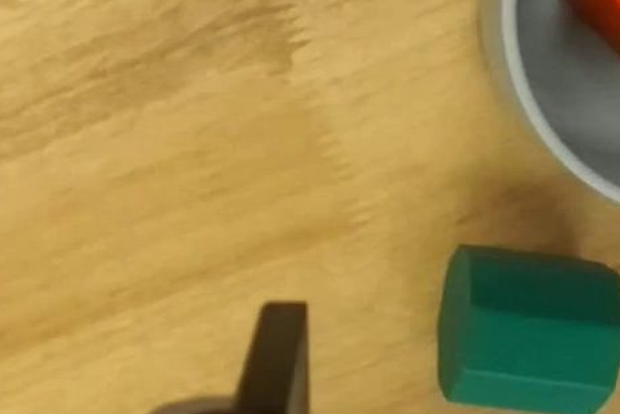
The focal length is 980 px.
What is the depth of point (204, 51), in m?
0.24
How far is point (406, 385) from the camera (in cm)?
26.6
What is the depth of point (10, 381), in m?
0.26
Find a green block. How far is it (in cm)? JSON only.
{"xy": [532, 304], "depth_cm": 22.9}
